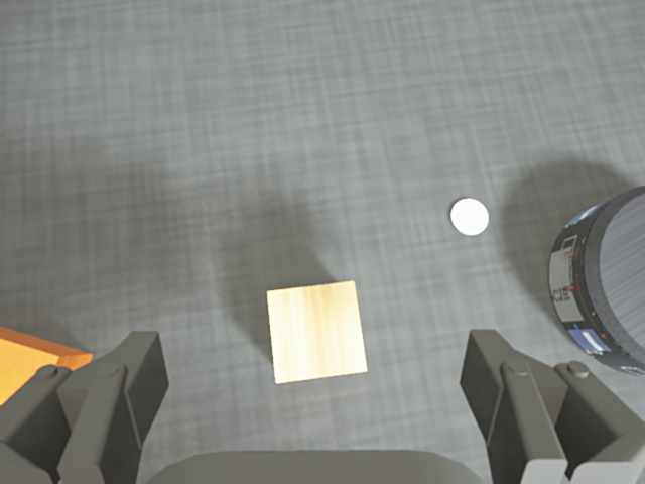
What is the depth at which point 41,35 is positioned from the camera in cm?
22.8

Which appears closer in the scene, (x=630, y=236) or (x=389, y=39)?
(x=630, y=236)

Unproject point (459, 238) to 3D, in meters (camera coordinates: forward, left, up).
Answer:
(0.209, -0.069, 0.002)

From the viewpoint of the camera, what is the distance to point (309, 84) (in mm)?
226

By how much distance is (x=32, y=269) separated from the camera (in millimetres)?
199

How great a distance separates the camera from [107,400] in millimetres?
93

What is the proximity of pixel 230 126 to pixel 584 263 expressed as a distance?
179mm

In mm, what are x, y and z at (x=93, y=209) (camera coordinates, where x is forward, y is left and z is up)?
(207, 114, 16)

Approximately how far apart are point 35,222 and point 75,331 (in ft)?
0.192

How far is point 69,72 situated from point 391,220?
189mm

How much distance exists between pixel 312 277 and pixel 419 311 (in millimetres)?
54

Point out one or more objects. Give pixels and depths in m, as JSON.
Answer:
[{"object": "block", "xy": [315, 332], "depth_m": 0.163}, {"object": "coin", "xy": [469, 217], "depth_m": 0.210}]

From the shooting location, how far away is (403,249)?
0.207m

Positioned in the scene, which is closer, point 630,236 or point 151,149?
point 630,236

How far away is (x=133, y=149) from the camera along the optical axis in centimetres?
21.5

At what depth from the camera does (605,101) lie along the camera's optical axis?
0.229 m

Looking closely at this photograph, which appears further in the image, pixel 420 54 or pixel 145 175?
pixel 420 54

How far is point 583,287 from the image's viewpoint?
0.578ft
